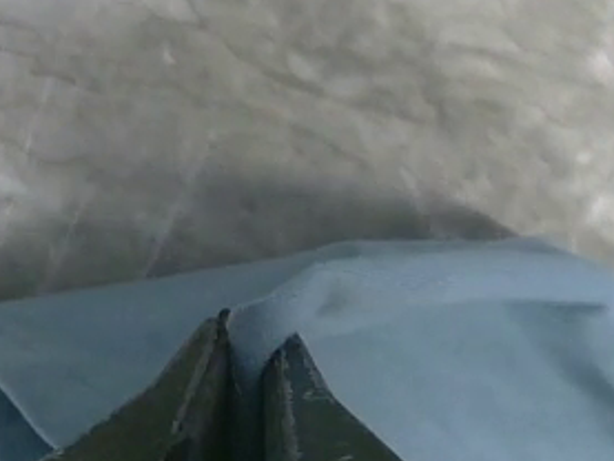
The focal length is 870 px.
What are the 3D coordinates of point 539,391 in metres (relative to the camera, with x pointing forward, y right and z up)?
(0.284, 0.076, -0.052)

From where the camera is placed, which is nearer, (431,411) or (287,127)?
(287,127)

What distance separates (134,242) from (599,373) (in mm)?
158

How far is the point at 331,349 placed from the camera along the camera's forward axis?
0.26 metres

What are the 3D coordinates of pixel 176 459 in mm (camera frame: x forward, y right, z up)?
(86, -13, -23)

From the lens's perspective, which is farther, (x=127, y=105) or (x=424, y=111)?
(x=424, y=111)

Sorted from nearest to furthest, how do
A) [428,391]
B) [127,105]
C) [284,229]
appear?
[127,105] < [284,229] < [428,391]

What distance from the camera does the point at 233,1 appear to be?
0.728 feet

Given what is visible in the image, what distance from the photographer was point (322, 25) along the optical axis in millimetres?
231

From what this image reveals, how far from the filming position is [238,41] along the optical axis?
0.23m

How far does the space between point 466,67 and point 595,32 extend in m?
0.04

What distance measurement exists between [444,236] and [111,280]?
9.9 centimetres

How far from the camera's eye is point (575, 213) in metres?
0.27

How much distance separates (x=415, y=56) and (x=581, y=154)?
0.213ft

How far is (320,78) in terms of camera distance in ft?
0.77

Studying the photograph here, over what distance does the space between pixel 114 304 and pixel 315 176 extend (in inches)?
2.57

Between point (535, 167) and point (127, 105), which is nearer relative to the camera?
point (127, 105)

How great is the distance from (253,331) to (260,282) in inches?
3.97

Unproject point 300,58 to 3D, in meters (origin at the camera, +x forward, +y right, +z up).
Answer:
(0.232, -0.002, 0.046)

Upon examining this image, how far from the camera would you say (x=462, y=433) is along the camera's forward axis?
0.28 m

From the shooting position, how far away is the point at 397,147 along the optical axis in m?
0.25

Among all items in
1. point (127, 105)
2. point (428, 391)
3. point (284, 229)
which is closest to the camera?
point (127, 105)

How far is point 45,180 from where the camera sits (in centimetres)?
22.0
